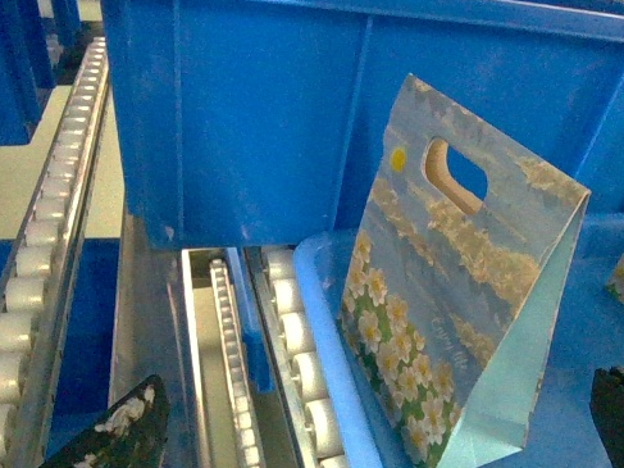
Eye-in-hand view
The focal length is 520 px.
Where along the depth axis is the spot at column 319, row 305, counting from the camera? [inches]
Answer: 11.6
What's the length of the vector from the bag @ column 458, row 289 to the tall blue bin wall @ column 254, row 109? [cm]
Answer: 16.1
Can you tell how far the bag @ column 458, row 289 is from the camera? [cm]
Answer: 20.8
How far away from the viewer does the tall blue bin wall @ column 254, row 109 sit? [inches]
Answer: 11.9
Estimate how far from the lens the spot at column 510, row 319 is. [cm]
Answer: 18.1
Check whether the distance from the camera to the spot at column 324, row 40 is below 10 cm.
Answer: no
